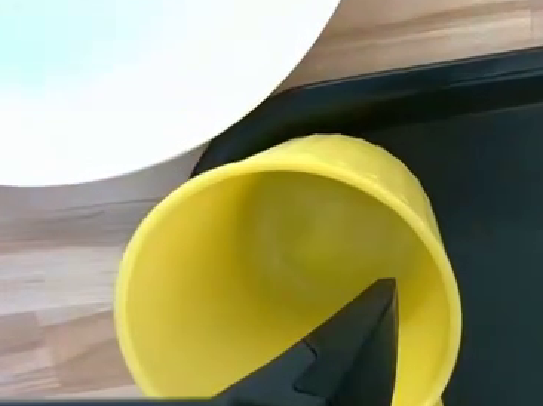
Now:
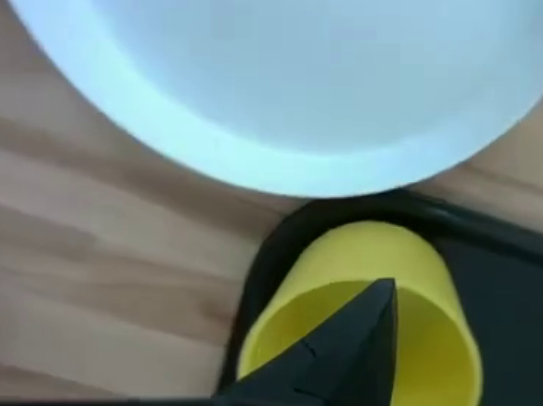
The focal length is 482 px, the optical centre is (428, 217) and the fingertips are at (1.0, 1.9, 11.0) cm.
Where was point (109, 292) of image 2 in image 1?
[85, 362]
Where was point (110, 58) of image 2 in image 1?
out of view
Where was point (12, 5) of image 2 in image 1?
out of view
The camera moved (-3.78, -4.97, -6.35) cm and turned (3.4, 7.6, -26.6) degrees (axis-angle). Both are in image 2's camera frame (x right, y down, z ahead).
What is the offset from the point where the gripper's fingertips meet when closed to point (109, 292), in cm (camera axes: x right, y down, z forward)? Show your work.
Match in image 1: (85, 362)
Lens distortion: small
Without the rotation = (85, 362) rotated by (-3.4, -7.6, 26.6) degrees = (-66, 203)
Parallax in x = -66 - 109 = -175 px
Pixels from centre = -66 - 428 = -494 px
Depth = (focal length * move right - pixels from centre * move ahead) / parallax = (482 * (-3.78) - (-494) * (-6.35)) / (-175) = (-1821.96 - 3136.9) / (-175) = -4958.86 / (-175) = 28.3 cm
Right of the camera: about -19.0 cm
Down from the camera: about 4.5 cm
From the fingertips = (right, down, depth) - fingertips = (-19.0, 4.5, 28.3) - (1.0, 1.9, 11.0) = (-20.0, 2.6, 17.3) cm
Is that point where the fingertips would close? no
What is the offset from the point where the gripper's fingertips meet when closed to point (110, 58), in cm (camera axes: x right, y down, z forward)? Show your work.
Match in image 1: out of view, so can't triangulate
Depth: about 23.3 cm
Right of the camera: about -15.6 cm
Down from the camera: about -7.8 cm
From the fingertips = (right, down, depth) - fingertips = (-15.6, -7.8, 23.3) - (1.0, 1.9, 11.0) = (-16.6, -9.7, 12.3) cm
Is that point where the fingertips would close? no
